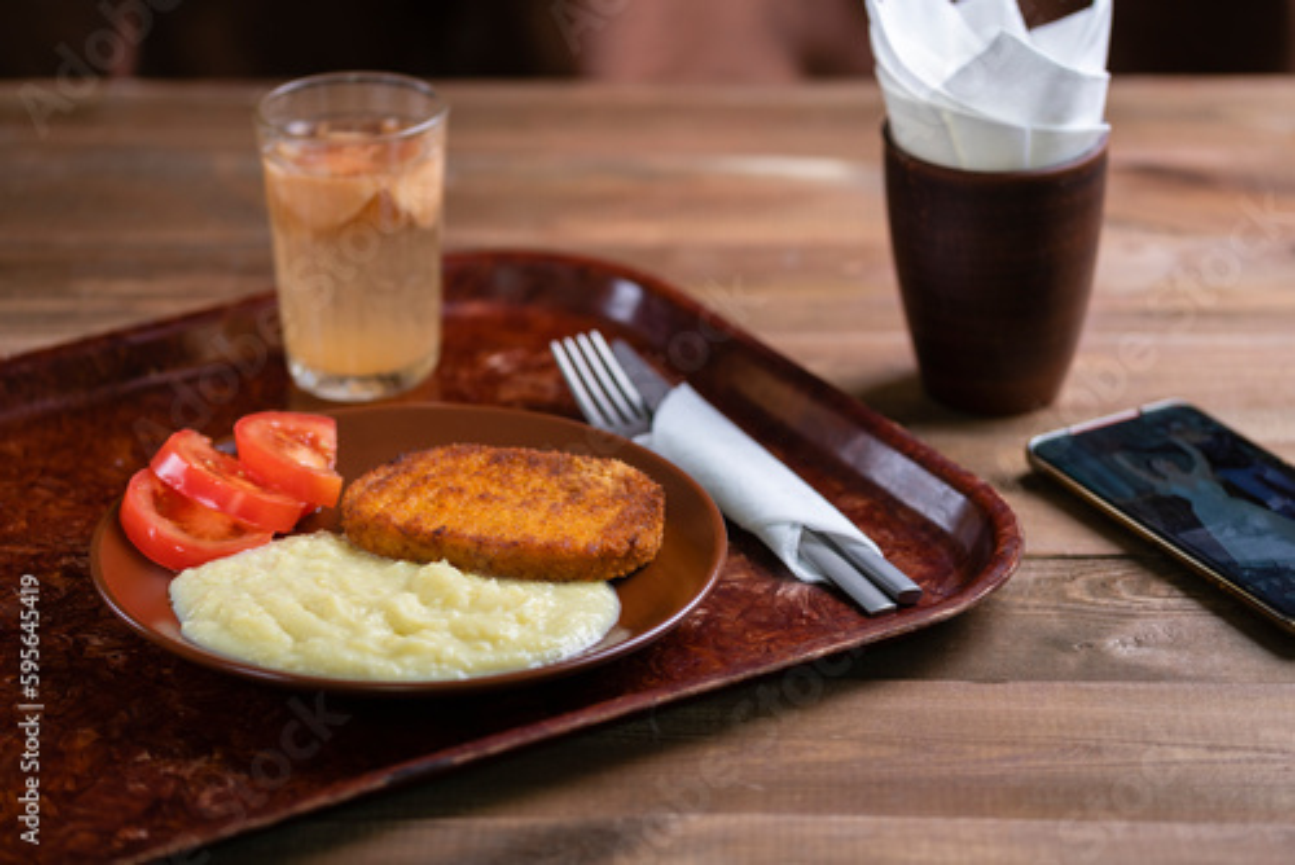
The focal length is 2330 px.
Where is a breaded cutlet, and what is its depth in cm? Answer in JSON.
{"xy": [508, 514], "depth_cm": 75.6}
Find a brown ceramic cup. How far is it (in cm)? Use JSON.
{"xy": [995, 275], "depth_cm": 86.5}
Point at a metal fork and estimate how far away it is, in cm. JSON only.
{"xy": [635, 420], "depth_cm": 87.3}
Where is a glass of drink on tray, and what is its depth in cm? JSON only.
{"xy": [356, 229], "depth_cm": 88.9}
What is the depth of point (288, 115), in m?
0.92
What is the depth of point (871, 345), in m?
0.97
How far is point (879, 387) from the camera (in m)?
0.93
